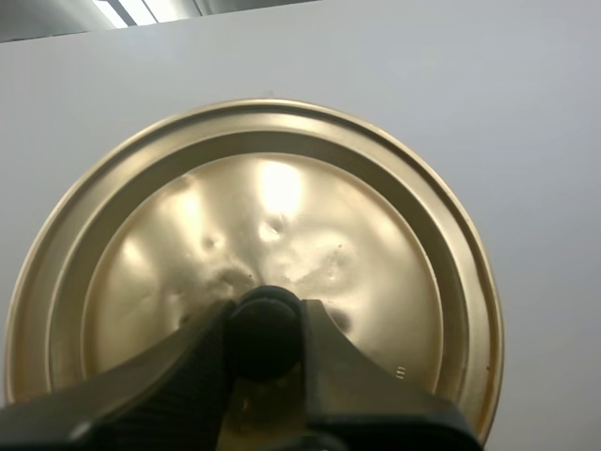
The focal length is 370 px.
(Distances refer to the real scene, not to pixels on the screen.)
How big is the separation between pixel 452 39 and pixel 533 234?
18.4cm

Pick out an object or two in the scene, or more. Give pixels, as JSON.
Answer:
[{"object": "round gold lid", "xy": [282, 207]}]

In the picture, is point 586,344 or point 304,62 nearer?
point 586,344

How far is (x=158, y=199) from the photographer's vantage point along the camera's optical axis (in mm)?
164

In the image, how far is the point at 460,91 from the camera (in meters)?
0.31

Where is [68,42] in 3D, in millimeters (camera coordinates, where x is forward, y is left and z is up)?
(354, 234, 178)

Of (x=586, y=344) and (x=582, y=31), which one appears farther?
(x=582, y=31)

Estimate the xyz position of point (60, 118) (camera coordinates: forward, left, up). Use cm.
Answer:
(34.0, 23.2, 10.0)

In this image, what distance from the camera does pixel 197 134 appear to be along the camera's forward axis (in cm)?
16.2

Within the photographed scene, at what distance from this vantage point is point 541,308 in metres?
0.26

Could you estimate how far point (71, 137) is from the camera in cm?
33.6

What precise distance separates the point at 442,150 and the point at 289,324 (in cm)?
23.4

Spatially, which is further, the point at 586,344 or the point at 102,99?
the point at 102,99

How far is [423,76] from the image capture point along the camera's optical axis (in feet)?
1.04

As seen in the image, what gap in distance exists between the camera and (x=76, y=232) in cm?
15.1

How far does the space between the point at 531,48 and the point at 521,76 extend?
3.0 cm

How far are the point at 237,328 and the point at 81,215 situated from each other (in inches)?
3.45

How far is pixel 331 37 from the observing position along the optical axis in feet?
1.09
